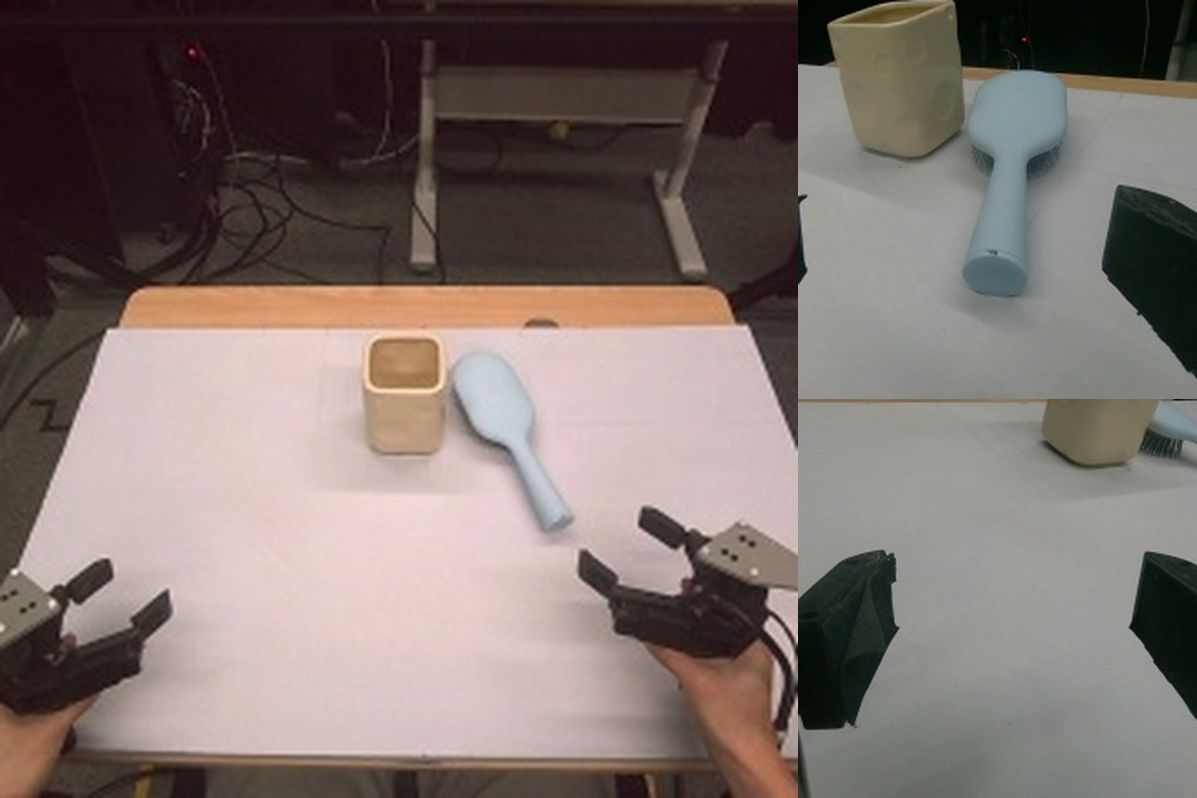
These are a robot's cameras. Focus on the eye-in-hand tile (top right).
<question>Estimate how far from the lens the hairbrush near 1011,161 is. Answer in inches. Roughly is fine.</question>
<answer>10in</answer>
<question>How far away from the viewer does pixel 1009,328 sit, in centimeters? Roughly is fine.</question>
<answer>18cm</answer>
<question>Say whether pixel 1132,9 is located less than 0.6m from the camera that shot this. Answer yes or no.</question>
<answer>no</answer>
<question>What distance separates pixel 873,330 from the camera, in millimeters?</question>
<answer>182mm</answer>
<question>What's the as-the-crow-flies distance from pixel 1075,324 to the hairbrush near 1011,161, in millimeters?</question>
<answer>105mm</answer>
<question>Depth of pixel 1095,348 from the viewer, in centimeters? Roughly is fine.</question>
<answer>18cm</answer>
